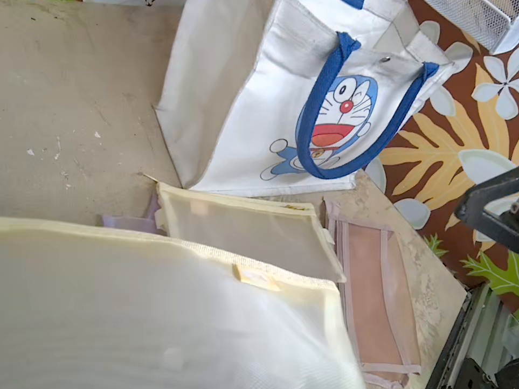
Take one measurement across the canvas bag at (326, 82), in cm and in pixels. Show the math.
Real span: about 30.3 cm
Endpoints: (175, 39), (417, 109)
Span in pixels = sqrt((417 - 175)^2 + (109 - 39)^2) = 252 px
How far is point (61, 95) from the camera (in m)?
0.420
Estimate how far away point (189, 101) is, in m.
0.448
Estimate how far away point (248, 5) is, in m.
0.348
